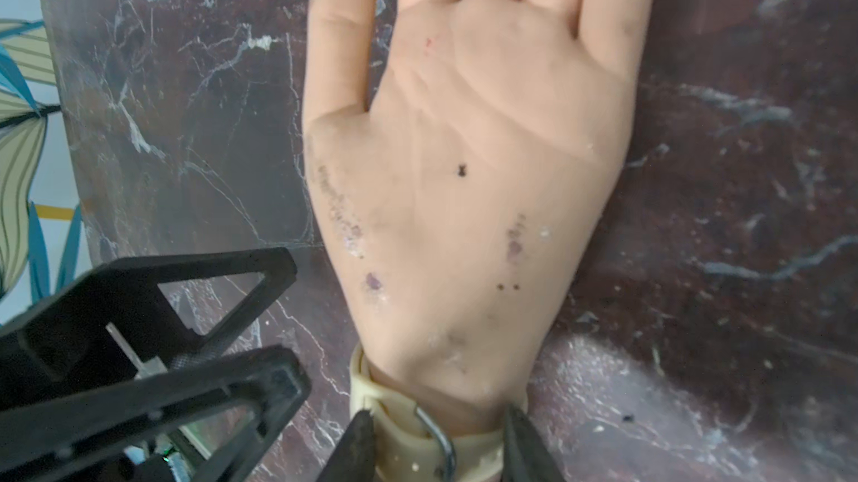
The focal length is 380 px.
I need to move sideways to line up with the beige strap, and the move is 7 mm left.
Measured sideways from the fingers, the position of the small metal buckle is 2 mm right.
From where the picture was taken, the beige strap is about 88 mm away.
